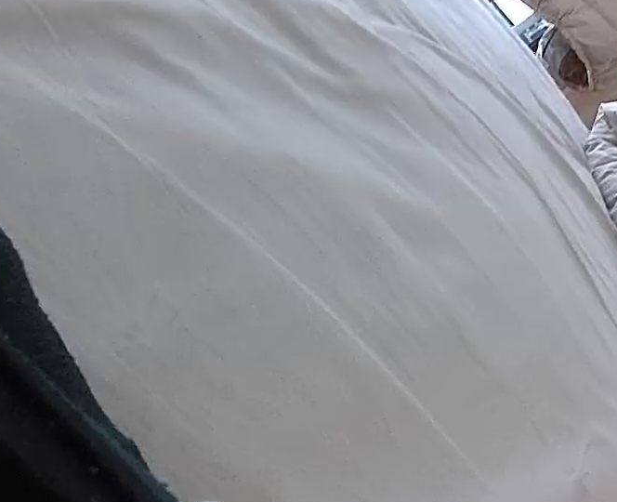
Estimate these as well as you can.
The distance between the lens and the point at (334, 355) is 21.2 cm.
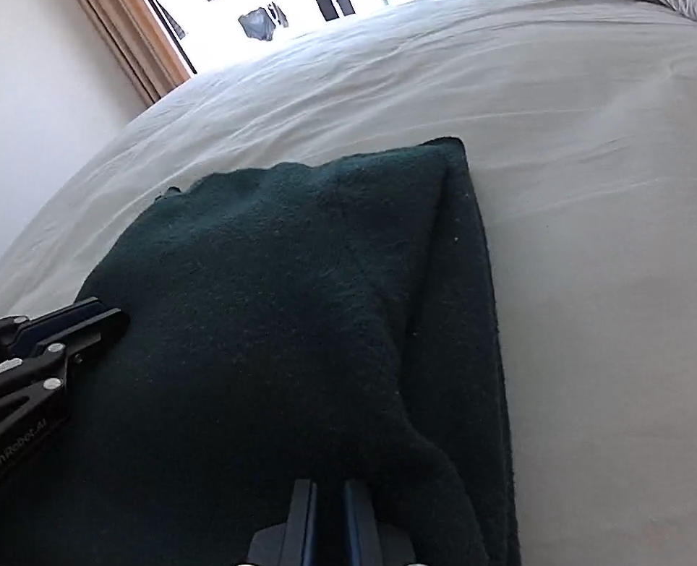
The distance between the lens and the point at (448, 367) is 14.3 cm.
